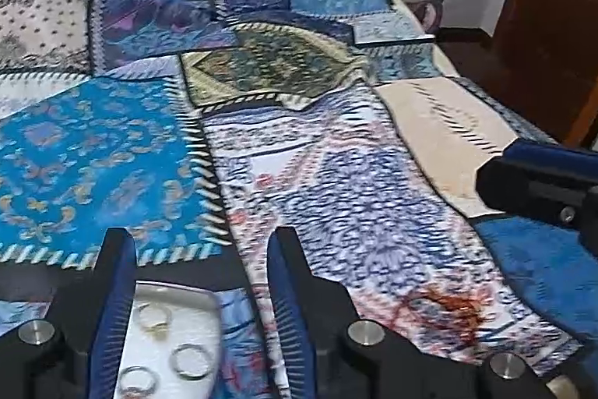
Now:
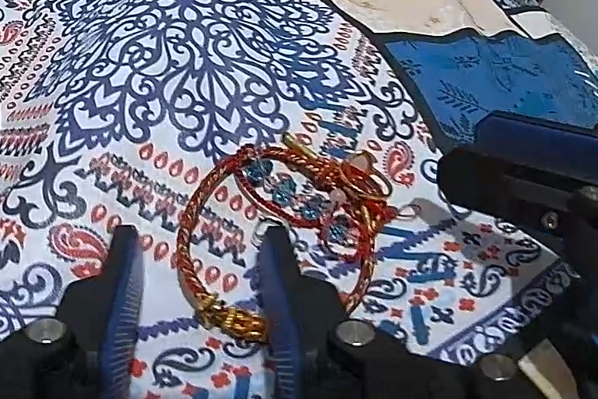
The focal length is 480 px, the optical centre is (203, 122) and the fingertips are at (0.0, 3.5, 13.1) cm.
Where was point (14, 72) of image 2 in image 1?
[252, 245]
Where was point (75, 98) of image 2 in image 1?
[318, 266]
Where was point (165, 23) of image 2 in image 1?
[359, 222]
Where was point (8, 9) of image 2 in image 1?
[234, 200]
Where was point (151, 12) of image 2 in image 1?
[351, 216]
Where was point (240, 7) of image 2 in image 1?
[397, 209]
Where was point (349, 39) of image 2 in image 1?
[455, 224]
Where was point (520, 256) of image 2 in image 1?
[550, 337]
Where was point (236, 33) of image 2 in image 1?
[397, 227]
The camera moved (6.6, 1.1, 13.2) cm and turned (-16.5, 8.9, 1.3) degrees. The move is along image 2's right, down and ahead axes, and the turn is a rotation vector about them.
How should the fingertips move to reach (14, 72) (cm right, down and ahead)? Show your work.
In image 1: (252, 245)
Lens distortion: too large to triangulate
Depth by eye ~ 19.7 cm
Right of the camera ~ -8.2 cm
Down from the camera ~ -2.2 cm
From the fingertips = (right, down, depth) - fingertips = (-8.2, -2.2, 19.7) - (0.0, 3.5, 13.1) = (-8.2, -5.7, 6.6) cm
Is that point where the fingertips would close? no
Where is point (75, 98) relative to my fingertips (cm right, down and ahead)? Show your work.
In image 1: (318, 266)
Lens distortion: too large to triangulate
Depth by eye ~ 14.8 cm
Right of the camera = (x - centre x) * depth / focal length = (75 - 203) * 14.8 / 480 = -3.9 cm
Down from the camera = (y - centre y) * depth / focal length = (98 - 122) * 14.8 / 480 = -0.7 cm
From the fingertips = (right, down, depth) - fingertips = (-3.9, -0.7, 14.8) - (0.0, 3.5, 13.1) = (-3.9, -4.2, 1.7) cm
Is that point where the fingertips would close? no
